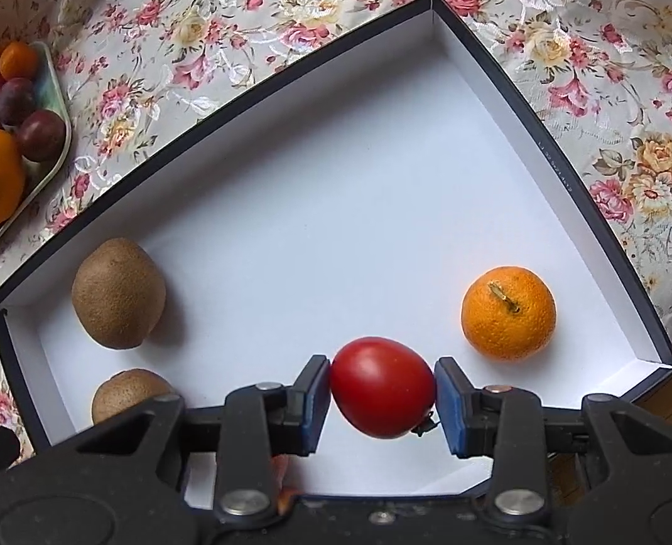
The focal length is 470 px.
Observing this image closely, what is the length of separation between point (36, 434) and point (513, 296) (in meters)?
0.28

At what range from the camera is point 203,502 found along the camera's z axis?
0.716 ft

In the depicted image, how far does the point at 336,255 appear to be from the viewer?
0.23 metres

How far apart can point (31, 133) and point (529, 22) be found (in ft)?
1.07

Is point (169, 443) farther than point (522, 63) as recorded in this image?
No

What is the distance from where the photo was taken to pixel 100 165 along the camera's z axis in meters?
0.28

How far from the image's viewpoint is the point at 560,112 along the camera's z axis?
0.22 m

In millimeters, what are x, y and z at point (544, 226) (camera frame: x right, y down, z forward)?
(103, -23, 216)

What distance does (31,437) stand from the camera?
8.84 inches

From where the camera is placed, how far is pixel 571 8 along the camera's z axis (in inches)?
8.79

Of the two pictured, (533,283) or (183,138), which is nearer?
(533,283)

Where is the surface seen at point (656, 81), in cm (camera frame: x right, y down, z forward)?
(18.4, -11.2, 20.9)

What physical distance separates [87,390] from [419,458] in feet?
0.67

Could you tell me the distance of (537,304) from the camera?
0.602 feet

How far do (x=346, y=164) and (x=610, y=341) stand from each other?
164 millimetres

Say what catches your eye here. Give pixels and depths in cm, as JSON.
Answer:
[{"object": "orange mandarin", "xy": [509, 313], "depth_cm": 18.4}, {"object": "dark-rimmed white box", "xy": [498, 94], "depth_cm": 20.1}, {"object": "red tomato", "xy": [382, 395], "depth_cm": 12.2}]

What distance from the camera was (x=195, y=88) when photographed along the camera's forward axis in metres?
0.27

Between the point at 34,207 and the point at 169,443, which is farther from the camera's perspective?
the point at 34,207
